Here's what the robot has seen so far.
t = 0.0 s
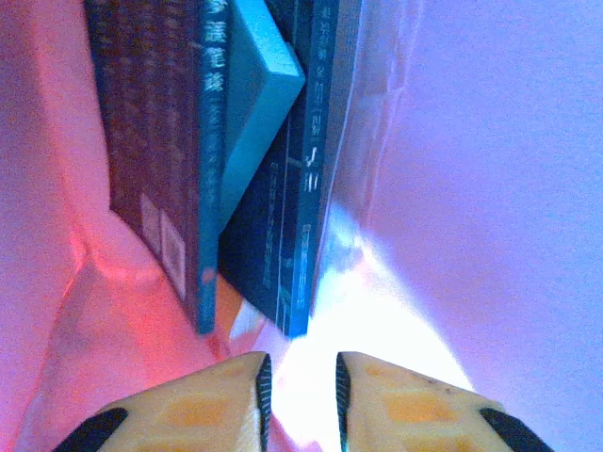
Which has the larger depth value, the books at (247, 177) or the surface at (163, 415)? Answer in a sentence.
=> The books at (247, 177) are further away.
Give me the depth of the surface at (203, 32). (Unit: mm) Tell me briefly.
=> Looks like 113 mm.
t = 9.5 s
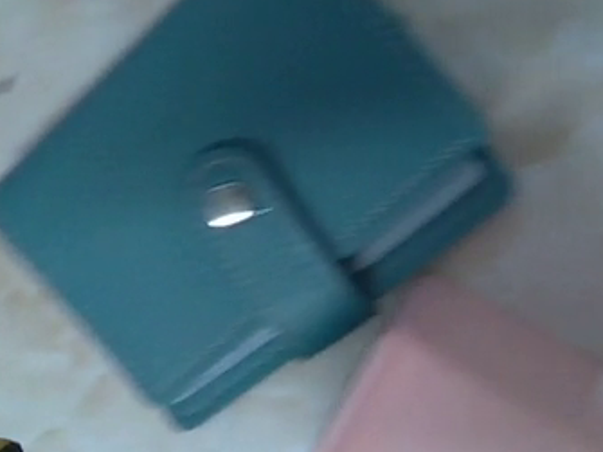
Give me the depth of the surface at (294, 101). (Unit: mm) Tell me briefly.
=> Maybe 152 mm.
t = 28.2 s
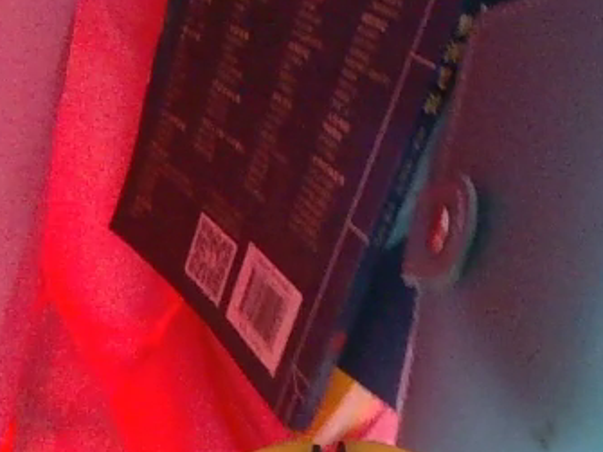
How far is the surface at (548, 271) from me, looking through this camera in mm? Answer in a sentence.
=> That's 121 mm.
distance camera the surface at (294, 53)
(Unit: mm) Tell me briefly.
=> Close to 216 mm.
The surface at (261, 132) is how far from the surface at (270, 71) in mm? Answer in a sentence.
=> I'd say 20 mm.
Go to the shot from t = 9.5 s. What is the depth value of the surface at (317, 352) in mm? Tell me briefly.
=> About 167 mm from the camera.
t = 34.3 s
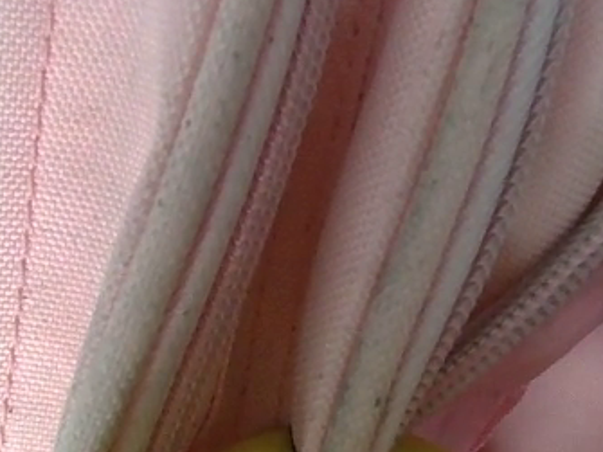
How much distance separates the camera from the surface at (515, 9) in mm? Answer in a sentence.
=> The depth is 69 mm.
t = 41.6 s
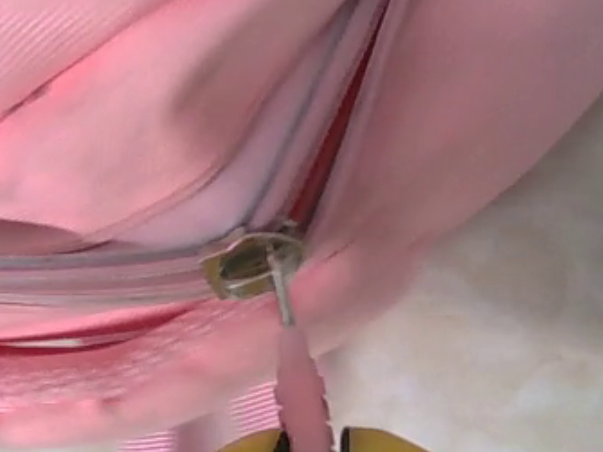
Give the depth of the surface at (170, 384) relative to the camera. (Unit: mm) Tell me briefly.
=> 122 mm from the camera.
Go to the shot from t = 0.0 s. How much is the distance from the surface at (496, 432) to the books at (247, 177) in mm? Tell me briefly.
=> Just about 112 mm.
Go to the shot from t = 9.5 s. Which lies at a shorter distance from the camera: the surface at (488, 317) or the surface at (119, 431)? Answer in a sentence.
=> It's the surface at (488, 317).
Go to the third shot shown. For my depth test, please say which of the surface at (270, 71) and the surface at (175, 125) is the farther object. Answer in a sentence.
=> That would be the surface at (175, 125).
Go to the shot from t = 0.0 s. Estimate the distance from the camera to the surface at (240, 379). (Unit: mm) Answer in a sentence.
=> It's 74 mm away.
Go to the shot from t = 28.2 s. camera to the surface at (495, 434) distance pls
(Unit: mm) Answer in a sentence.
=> It's roughly 125 mm from the lens.
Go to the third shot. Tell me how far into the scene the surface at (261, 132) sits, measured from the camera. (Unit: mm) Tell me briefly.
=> About 228 mm from the camera.
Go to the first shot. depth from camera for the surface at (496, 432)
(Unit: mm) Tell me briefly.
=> Roughly 56 mm.
